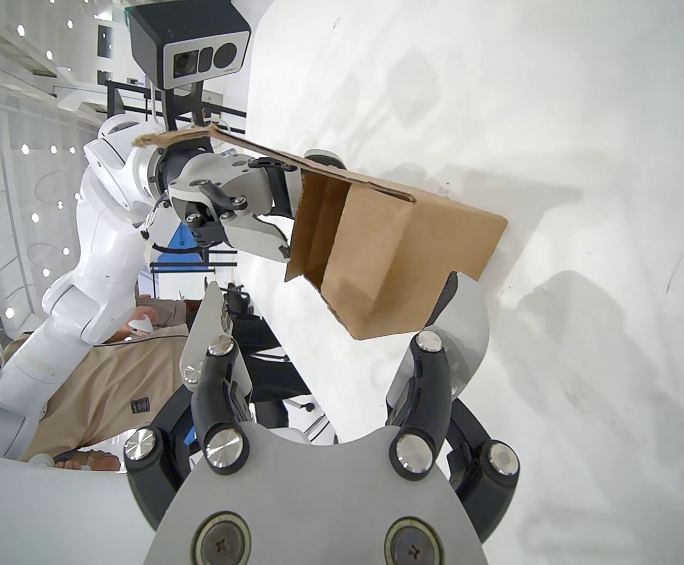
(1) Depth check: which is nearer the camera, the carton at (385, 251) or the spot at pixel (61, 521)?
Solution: carton at (385, 251)
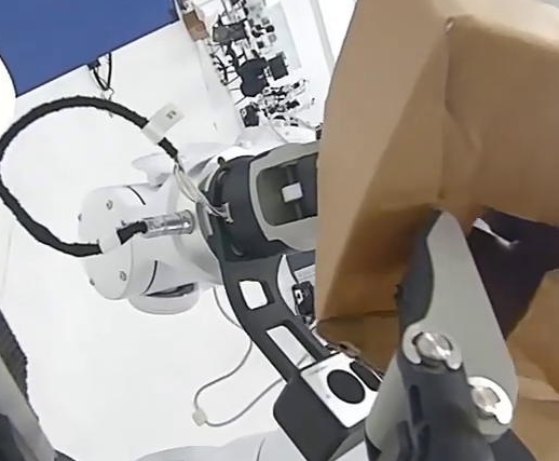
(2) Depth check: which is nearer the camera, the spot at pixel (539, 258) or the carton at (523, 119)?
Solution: carton at (523, 119)
